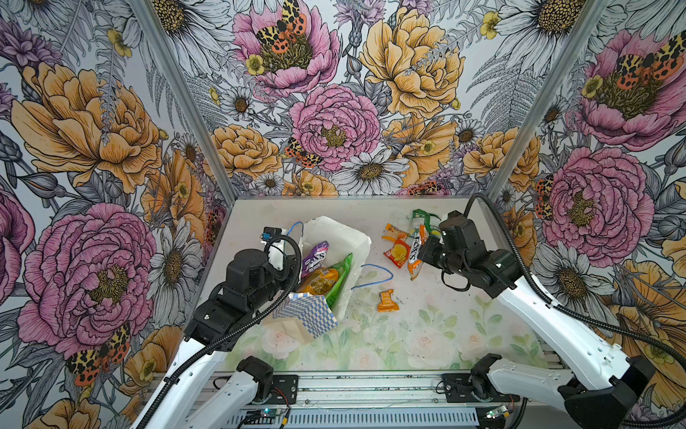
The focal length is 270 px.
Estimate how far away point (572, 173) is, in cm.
82.8
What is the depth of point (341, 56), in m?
0.832
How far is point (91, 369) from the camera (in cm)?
58.6
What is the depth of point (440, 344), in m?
0.839
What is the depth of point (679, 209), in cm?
56.5
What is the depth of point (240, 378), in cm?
62.4
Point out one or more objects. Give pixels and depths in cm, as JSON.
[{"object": "purple candy bag", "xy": [314, 259], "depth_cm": 86.8}, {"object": "green Lays chips bag", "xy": [343, 267], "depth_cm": 84.1}, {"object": "yellow mango candy bag", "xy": [323, 279], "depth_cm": 83.9}, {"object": "small orange snack packet", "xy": [386, 304], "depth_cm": 90.5}]
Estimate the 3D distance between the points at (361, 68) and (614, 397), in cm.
93.4
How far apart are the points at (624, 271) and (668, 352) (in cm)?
36.8
